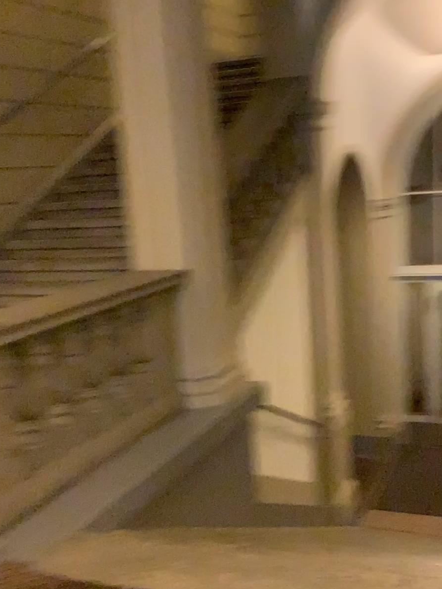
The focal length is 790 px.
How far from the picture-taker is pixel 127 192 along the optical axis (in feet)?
15.9

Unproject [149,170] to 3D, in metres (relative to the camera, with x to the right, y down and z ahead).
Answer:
(-0.43, -0.75, 4.81)

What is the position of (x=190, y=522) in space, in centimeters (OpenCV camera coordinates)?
(-17, 121, 413)

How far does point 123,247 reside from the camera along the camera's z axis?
492cm

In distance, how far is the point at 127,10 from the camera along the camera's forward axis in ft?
15.3

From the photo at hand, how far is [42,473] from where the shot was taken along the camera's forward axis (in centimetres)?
377

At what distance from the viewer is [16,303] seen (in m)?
3.75

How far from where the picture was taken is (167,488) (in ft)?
14.8

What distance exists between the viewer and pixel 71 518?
3.49 metres

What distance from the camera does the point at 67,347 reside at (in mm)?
4125

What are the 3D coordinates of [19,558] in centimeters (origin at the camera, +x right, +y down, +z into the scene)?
(-80, 105, 309)

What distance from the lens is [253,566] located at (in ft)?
9.45

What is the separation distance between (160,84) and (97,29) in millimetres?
491
